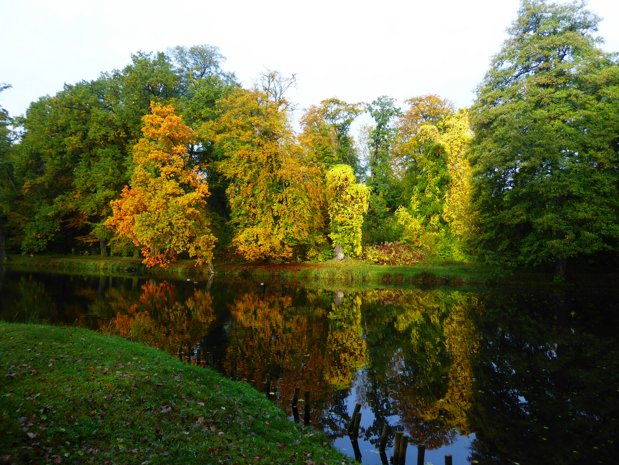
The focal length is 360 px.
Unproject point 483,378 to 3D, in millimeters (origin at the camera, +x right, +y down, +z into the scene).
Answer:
(4538, 3799, 9492)

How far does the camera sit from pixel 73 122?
33500mm

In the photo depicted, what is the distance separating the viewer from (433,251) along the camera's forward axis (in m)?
28.8

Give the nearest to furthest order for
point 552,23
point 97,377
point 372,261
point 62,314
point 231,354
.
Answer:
point 97,377 < point 231,354 < point 62,314 < point 552,23 < point 372,261

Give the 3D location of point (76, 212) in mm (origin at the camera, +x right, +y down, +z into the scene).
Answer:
(-24080, -2023, 37719)

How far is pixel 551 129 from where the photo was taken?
2044cm

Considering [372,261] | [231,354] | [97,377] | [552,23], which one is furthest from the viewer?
[372,261]

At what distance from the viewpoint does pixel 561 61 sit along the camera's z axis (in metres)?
21.9

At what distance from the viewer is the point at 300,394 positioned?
855 cm

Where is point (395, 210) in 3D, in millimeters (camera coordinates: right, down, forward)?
(9041, -2334, 38438)

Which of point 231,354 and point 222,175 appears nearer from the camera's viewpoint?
point 231,354

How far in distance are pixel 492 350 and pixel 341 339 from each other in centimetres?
491

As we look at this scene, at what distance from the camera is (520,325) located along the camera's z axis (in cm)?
1459

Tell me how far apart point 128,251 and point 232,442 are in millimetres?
36532

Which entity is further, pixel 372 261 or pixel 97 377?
pixel 372 261

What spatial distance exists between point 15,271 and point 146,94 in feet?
64.5

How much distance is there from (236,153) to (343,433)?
23.0 meters

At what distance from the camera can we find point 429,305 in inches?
749

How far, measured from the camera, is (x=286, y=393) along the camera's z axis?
840 cm

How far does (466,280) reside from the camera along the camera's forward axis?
988 inches

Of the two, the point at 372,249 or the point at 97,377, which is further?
the point at 372,249

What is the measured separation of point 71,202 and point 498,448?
1525 inches

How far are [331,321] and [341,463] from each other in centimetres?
1016
